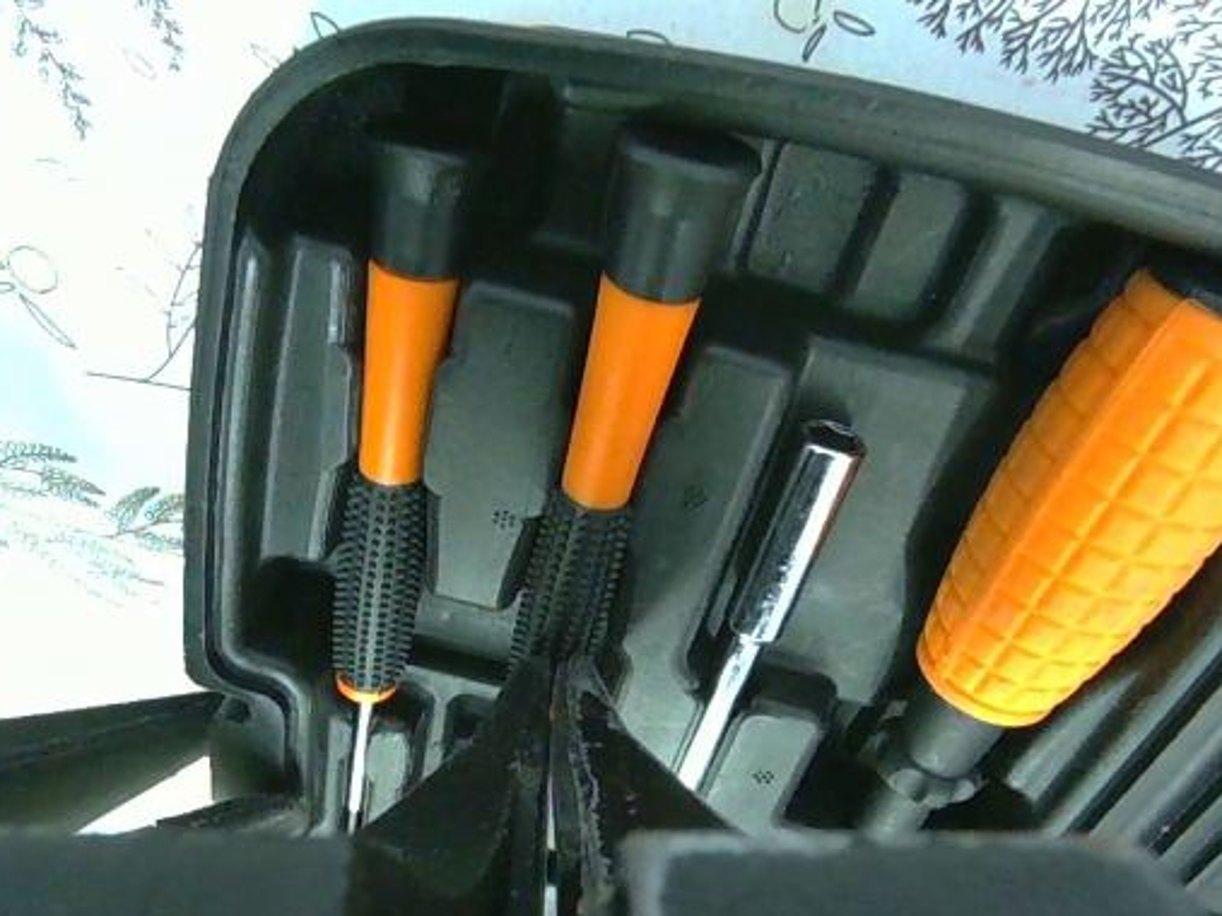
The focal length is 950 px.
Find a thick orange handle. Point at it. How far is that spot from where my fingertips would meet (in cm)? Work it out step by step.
Where the fingertips would meet: at (553, 669), depth ≈ 14.9 cm
Thick orange handle: at (1105, 517), depth ≈ 11.1 cm
Ahead = object depth − fingertip depth = 11.1 − 14.9 = -3.8 cm
Right of the fingertips ≈ 6.6 cm
Down from the fingertips ≈ -2.3 cm
Straight-line distance = √(ahead² + right² + down²) = √((-3.8)² + 6.6² + (-2.3)²) = 8.0 cm
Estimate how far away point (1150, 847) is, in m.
0.141
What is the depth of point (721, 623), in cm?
14.8
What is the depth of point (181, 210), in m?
0.142
